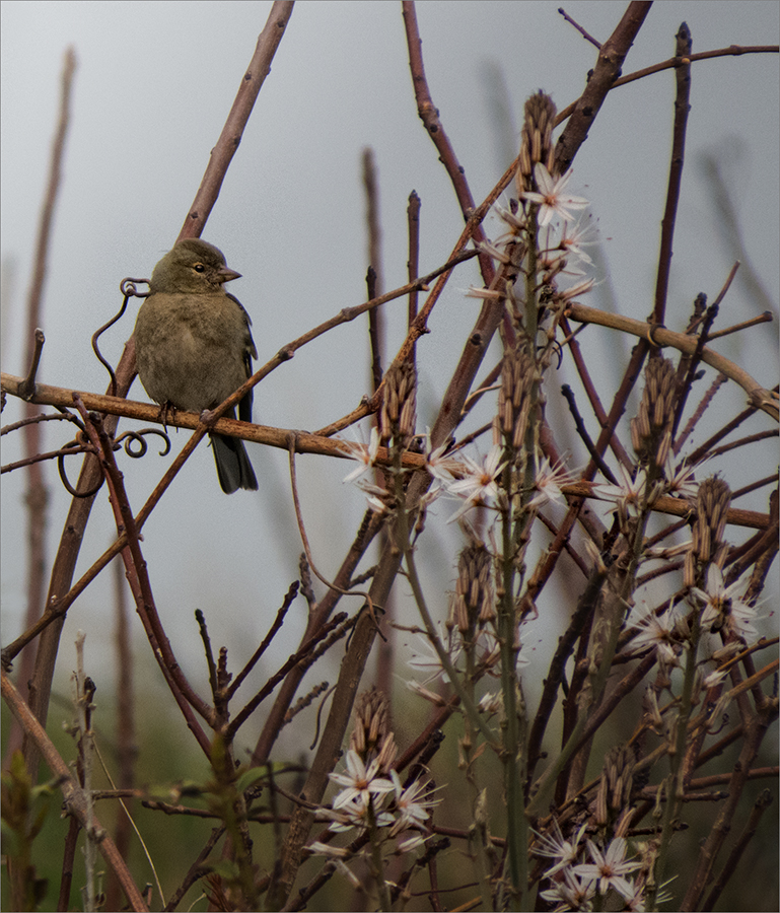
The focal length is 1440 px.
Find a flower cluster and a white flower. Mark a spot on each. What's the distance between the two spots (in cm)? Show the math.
Flower cluster: at (375, 788), depth ≈ 73.4 cm
White flower: at (726, 604), depth ≈ 78.3 cm
Offset in the image plane ≈ 21.1 cm
Depth offset = 78.3 − 73.4 = 4.9 cm
Total distance = √(offset in the image plane² + depth offset²) = √(21.1² + 4.9²) = 21.7 cm
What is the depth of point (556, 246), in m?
0.794
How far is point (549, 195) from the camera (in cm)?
76.9
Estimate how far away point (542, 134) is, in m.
0.772
